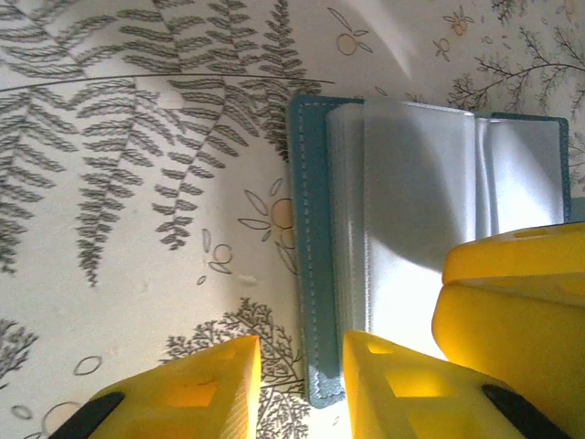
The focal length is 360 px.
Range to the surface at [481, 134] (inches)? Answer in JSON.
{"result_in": 5.8}
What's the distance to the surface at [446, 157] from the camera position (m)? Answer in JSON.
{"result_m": 0.134}
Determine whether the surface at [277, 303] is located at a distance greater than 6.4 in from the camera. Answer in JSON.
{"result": false}
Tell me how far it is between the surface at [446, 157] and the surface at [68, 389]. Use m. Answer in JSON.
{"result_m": 0.140}
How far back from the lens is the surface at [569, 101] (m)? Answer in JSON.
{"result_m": 0.197}
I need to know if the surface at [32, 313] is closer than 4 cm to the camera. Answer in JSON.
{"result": false}
